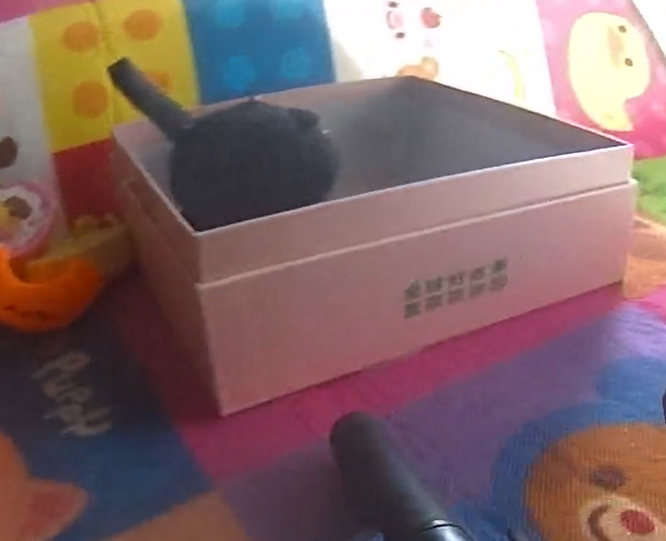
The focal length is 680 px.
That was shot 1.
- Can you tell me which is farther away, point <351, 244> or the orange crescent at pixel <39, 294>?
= orange crescent at pixel <39, 294>
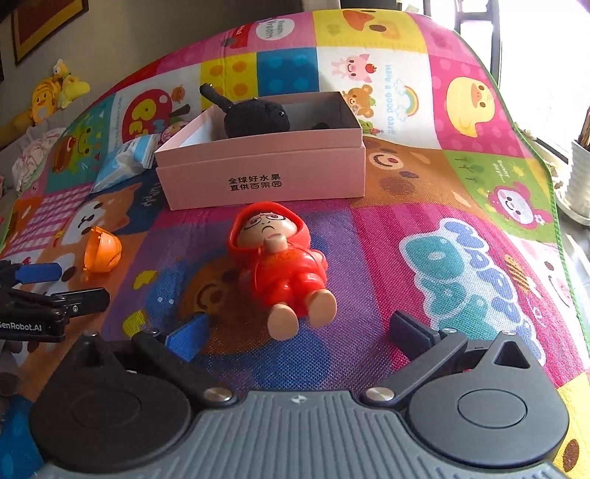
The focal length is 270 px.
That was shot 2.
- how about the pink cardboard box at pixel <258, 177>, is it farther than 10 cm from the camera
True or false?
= True
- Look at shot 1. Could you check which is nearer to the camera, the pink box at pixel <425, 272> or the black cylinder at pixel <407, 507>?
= black cylinder
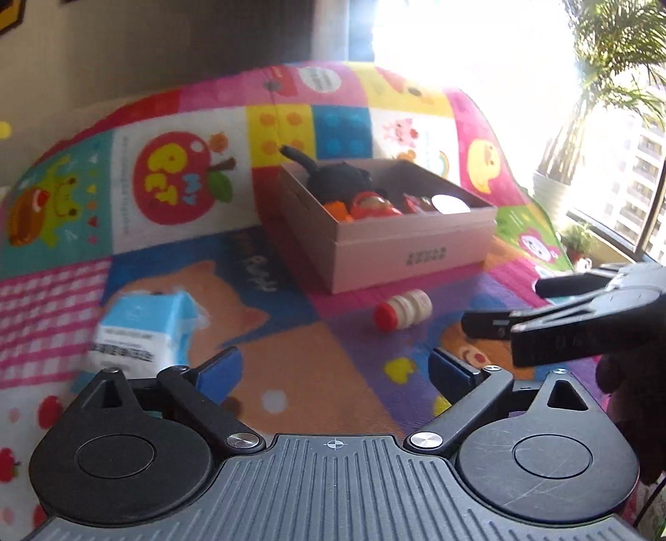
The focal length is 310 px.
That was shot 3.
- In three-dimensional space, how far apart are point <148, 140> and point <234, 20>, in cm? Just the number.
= 96.6
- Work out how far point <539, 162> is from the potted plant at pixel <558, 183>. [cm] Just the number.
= 25.2
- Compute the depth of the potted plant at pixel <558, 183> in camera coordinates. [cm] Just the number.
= 127.4
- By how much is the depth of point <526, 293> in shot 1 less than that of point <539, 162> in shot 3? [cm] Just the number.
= 117.4
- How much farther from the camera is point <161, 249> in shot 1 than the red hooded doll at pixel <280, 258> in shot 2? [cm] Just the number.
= 13.9
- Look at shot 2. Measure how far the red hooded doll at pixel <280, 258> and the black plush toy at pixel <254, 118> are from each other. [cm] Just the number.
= 27.0
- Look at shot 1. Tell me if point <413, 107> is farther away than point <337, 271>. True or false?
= True
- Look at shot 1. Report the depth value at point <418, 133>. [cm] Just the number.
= 43.3
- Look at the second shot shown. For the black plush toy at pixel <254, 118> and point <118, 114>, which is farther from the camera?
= point <118, 114>
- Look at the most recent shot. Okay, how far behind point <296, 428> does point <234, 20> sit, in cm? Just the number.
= 68.9
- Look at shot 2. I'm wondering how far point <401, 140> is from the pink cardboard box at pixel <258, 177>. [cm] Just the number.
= 28.8
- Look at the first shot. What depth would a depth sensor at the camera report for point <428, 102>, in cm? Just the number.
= 41.7
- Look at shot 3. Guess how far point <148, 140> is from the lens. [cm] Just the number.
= 33.9
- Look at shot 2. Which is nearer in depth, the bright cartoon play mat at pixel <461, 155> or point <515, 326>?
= point <515, 326>
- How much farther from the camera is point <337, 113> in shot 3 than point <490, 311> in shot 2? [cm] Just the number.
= 29.8
